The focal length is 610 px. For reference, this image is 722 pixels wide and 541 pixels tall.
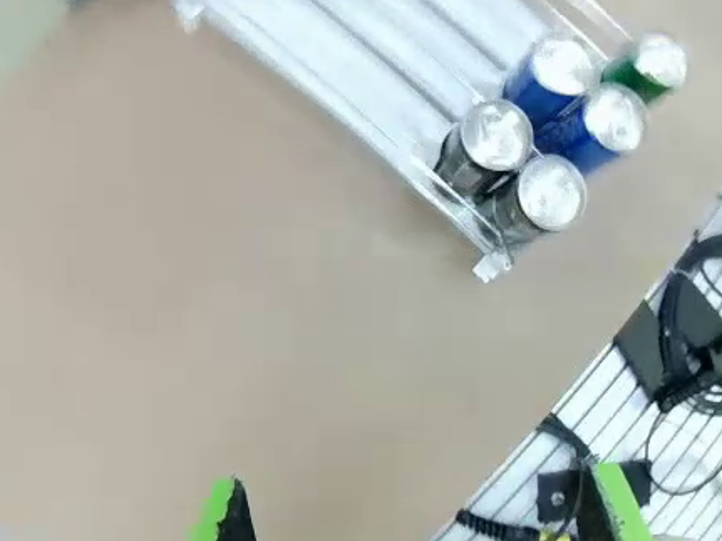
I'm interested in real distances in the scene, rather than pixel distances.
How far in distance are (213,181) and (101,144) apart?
0.368 ft

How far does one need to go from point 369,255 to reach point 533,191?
0.535 ft

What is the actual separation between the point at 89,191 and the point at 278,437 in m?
0.274

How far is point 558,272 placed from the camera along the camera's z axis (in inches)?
20.92

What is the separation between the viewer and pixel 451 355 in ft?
1.695

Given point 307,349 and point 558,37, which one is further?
point 307,349

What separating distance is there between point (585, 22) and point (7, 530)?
760 millimetres

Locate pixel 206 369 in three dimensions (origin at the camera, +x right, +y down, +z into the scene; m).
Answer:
(-0.131, 0.082, 0.498)

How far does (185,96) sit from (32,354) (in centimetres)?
26.8

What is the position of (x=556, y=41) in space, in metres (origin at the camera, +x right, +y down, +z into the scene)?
(0.140, -0.168, 0.403)

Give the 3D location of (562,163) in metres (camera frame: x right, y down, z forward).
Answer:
(0.141, -0.077, 0.410)

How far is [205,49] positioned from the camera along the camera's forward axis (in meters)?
0.521

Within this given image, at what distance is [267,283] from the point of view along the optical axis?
50.8 cm

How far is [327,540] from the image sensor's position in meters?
0.496

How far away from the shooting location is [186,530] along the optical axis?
0.486 metres

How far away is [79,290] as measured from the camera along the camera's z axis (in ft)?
1.617

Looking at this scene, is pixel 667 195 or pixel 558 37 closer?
pixel 558 37

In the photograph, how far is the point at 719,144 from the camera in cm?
56.2

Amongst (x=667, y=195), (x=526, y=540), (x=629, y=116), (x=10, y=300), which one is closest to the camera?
(x=629, y=116)

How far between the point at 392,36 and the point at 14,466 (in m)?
0.529

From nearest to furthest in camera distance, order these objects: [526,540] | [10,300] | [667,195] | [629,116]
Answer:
1. [629,116]
2. [10,300]
3. [667,195]
4. [526,540]

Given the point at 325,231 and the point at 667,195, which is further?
the point at 667,195

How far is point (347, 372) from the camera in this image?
1.666 feet
